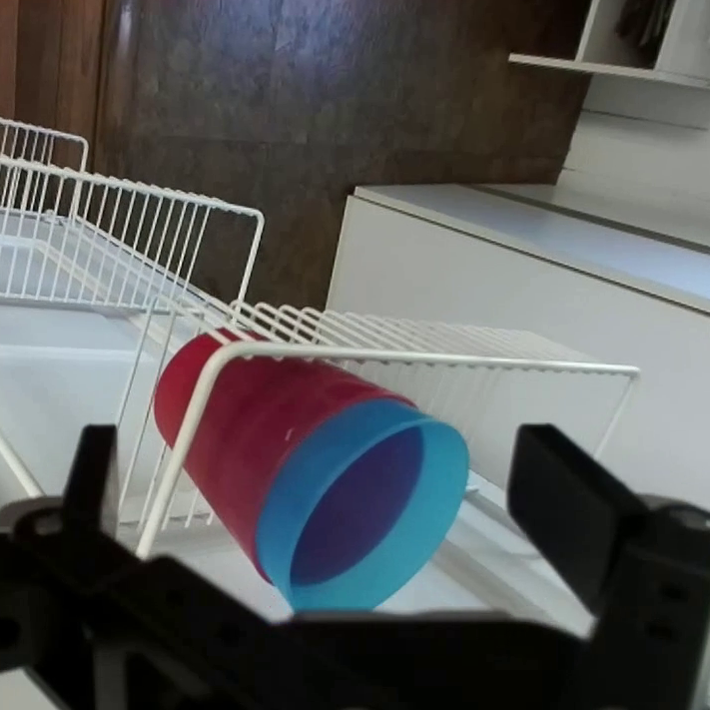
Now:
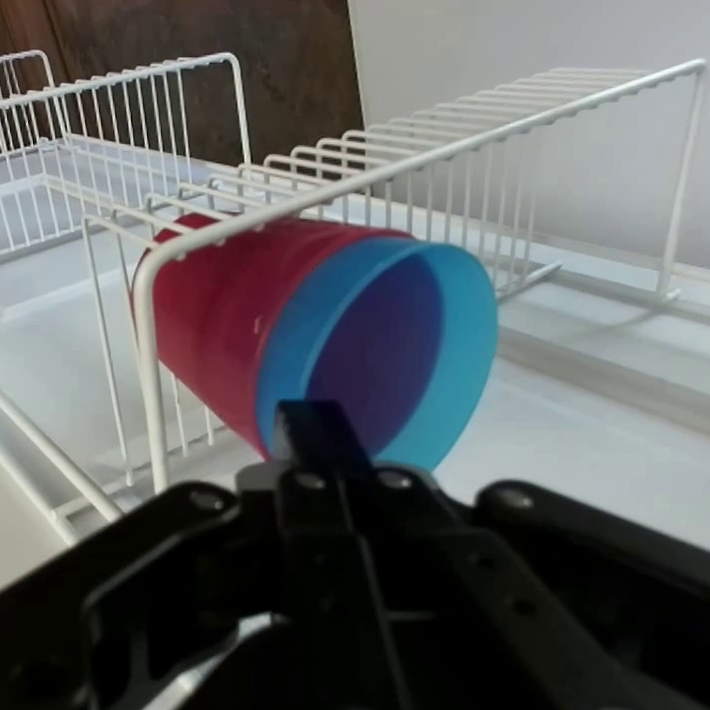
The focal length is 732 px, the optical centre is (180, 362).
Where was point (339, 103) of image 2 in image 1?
[310, 281]
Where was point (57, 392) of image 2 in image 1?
[22, 435]
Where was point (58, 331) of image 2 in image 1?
[33, 381]
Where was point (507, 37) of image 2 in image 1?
[468, 288]
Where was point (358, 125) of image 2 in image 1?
[320, 310]
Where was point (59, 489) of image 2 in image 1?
hidden
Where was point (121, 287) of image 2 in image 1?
[97, 365]
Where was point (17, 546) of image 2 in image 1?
out of view
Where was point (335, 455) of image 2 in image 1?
on the gripper
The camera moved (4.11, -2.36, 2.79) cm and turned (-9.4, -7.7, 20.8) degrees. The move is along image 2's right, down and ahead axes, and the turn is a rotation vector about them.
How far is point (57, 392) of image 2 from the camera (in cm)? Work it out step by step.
In image 1: (22, 435)
Lens distortion: small
With the camera's turn undone = (22, 435) rotated by (9.4, 7.7, -20.8) degrees = (135, 349)
Disparity in x = 135 − 57 = 78 px
Pixels from centre = 135 − 180 = -45 px
Depth = (focal length × move right − pixels from centre × move ahead) / disparity = (732 × 4.11 − (-45) × 2.79) / 78 = (3008.52 − (-125.55)) / 78 = 3134.07 / 78 = 40.2 cm
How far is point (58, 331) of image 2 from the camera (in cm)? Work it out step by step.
In image 1: (33, 381)
Lens distortion: small
With the camera's turn undone = (33, 381) rotated by (9.4, 7.7, -20.8) degrees = (126, 296)
Disparity in x = 126 − 58 = 68 px
Pixels from centre = 126 − 180 = -54 px
Depth = (focal length × move right − pixels from centre × move ahead) / disparity = (732 × 4.11 − (-54) × 2.79) / 68 = (3008.52 − (-150.66)) / 68 = 3159.18 / 68 = 46.5 cm
